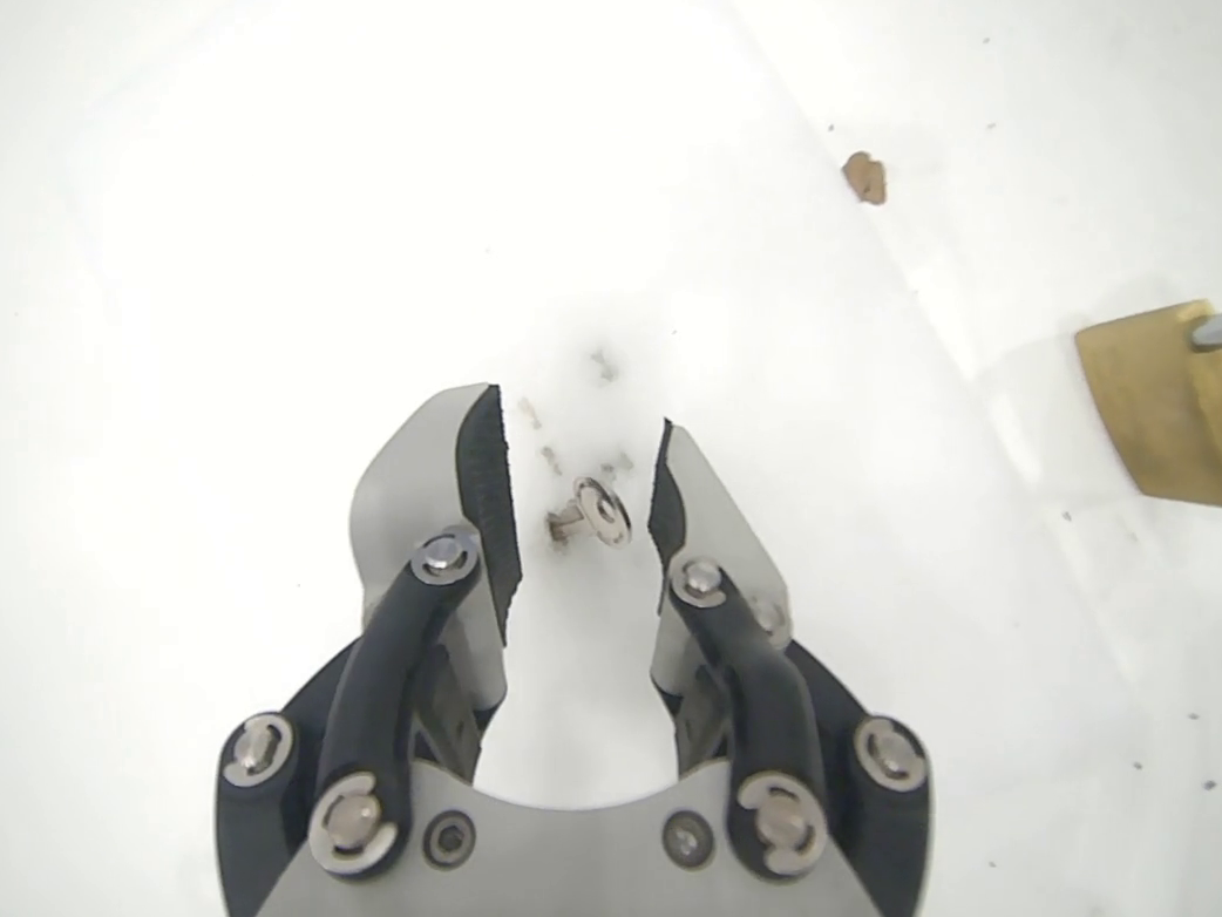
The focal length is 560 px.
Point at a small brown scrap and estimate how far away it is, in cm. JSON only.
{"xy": [862, 177], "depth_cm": 14.2}
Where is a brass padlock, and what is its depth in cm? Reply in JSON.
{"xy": [1178, 407], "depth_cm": 11.1}
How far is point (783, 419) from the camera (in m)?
0.145
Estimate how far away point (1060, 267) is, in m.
0.136
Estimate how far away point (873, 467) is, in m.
0.142
